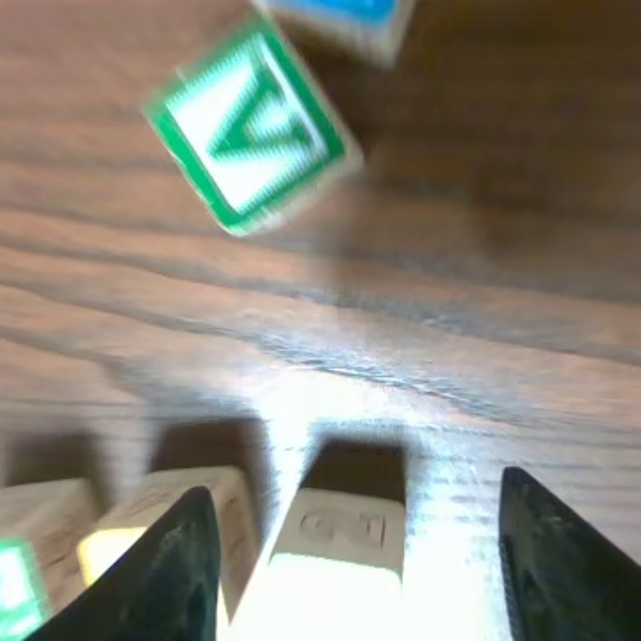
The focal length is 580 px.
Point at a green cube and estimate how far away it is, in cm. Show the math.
Location: (250, 127)
Opposite edges: (204, 63), (304, 202)
Size in the image = sqrt((304 - 204)**2 + (202 - 63)**2) = 171 px
Physical size ~ 3.1 cm
Distance = focal length * physical size / size in the image = 580 * 3.1 / 171 = 10.5 cm
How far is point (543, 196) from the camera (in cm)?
13.3
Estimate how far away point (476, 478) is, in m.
0.149
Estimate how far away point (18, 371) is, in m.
0.161
